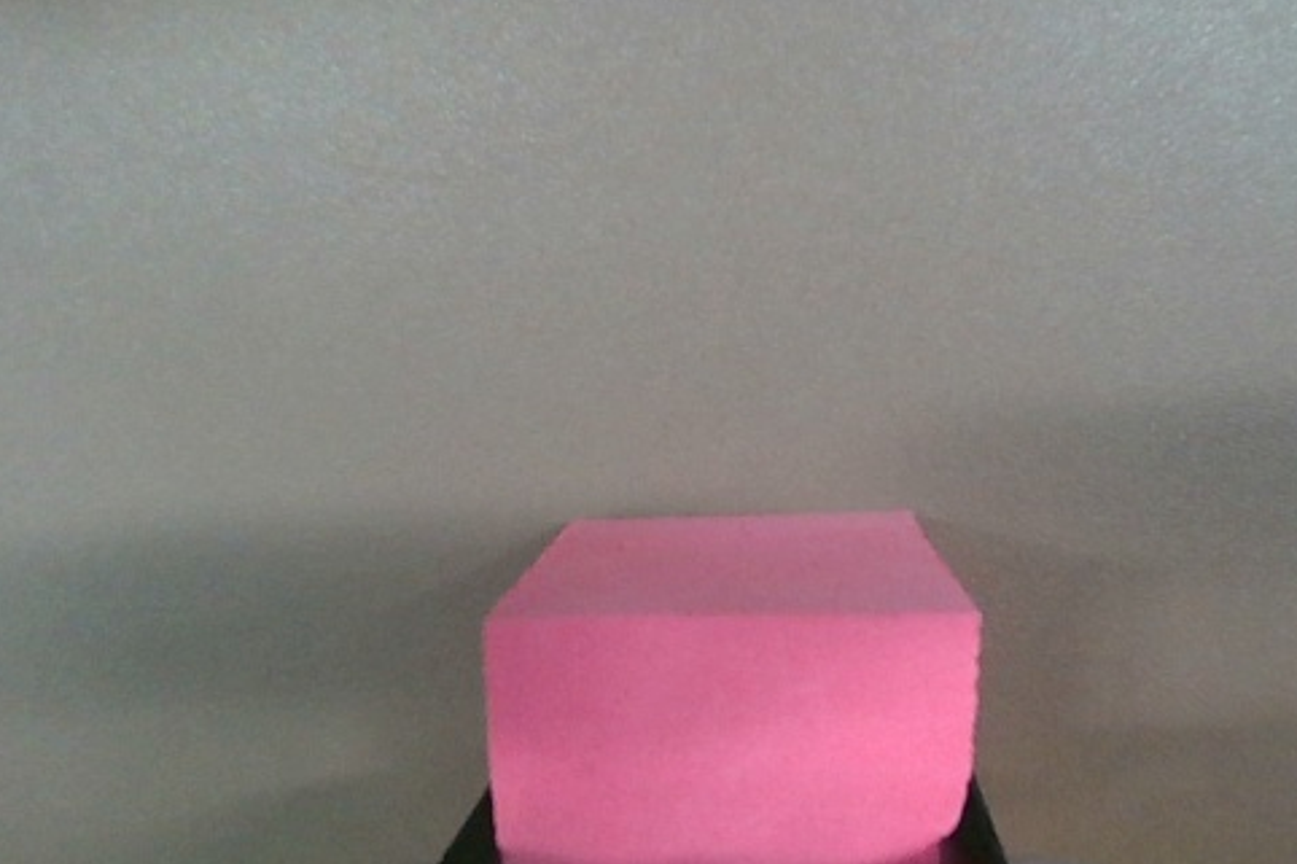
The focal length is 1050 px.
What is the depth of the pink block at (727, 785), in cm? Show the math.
Actual size ~ 5.5 cm
Opposite edges: (493, 785), (967, 785)
Size in the image = 967 - 493 = 474 px
Distance = focal length * actual size / size in the image = 1050 * 5.5 / 474 = 12.2 cm
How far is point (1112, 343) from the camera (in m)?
0.177
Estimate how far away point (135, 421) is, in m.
0.187
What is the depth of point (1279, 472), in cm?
17.8
